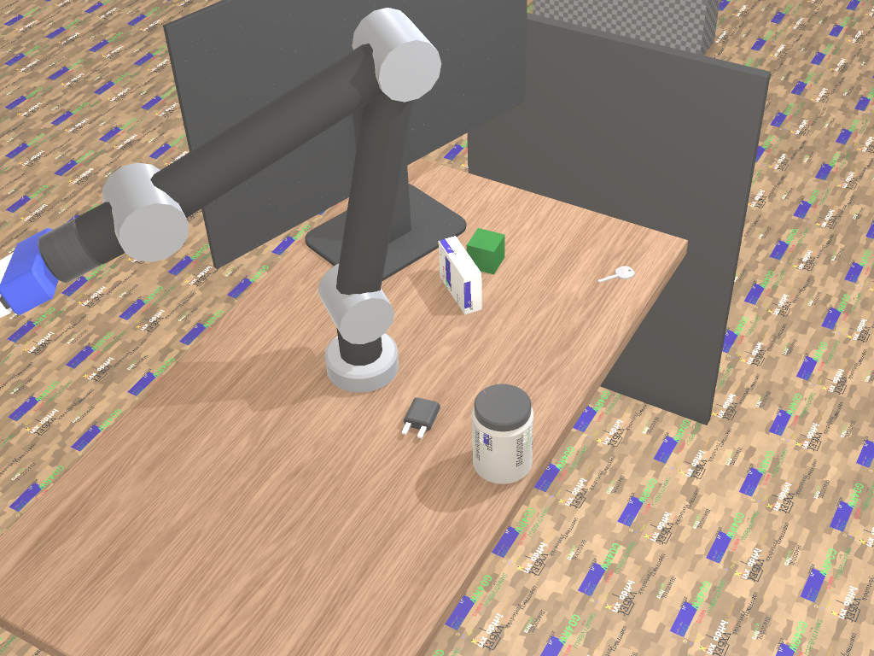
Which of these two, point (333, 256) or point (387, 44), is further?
point (333, 256)

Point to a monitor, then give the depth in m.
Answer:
[295,44], 1.596 m

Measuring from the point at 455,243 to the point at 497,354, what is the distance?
0.186 metres

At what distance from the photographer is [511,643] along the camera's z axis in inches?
85.58

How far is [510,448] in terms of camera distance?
4.898 feet

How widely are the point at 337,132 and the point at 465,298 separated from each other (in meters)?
0.301

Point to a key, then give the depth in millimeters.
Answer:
(620,273), 1832 millimeters

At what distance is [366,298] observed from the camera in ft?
5.148

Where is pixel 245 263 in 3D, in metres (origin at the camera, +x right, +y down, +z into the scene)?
(-0.473, -0.159, 2.983)

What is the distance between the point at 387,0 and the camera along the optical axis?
1668 millimetres

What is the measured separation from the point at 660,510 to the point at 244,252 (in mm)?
1077

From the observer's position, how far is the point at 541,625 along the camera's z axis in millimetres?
2199

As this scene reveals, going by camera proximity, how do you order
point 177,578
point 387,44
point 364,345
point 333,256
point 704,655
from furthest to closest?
point 704,655, point 333,256, point 364,345, point 177,578, point 387,44

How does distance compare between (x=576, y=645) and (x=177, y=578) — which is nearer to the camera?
(x=177, y=578)

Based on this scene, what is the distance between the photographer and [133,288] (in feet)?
9.611

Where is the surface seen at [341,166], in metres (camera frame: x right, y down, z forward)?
(-0.140, -0.236, 1.773)

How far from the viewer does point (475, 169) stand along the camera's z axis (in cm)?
242.3

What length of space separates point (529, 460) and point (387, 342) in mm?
285

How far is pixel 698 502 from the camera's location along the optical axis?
7.846 feet
